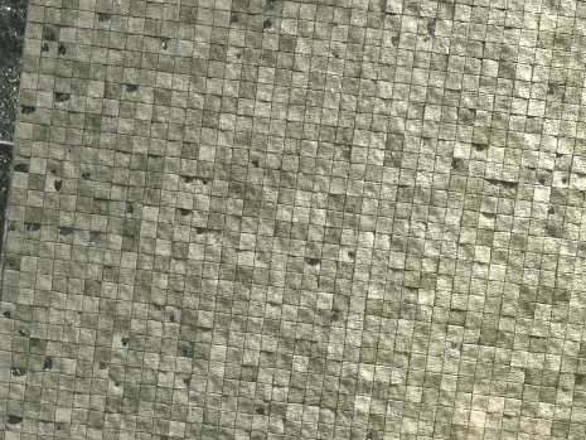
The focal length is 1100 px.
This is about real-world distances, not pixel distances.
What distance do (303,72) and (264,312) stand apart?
298 millimetres

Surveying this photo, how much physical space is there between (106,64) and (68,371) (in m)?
0.38

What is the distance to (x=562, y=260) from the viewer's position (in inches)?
52.5

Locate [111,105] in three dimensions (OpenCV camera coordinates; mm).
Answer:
(-220, -140, 1339)

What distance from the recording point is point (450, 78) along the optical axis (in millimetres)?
1309

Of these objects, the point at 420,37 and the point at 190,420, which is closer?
the point at 420,37

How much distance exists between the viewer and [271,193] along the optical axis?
1345mm

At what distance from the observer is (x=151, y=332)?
1.38m

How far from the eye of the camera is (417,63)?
1.31m

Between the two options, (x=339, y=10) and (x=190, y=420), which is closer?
(x=339, y=10)

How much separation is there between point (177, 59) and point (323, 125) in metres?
0.19

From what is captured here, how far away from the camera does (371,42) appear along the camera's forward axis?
131 cm

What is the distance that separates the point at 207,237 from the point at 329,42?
28 centimetres

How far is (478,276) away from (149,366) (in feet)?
1.38

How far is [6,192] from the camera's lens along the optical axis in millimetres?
1368

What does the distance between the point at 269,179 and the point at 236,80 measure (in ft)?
0.42

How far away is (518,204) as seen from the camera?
1.33 metres

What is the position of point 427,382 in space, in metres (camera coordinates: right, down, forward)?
(0.17, 0.20, 1.37)

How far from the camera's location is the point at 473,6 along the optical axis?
130 centimetres

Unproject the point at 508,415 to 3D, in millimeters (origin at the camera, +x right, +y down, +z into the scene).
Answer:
(266, 240, 1368)
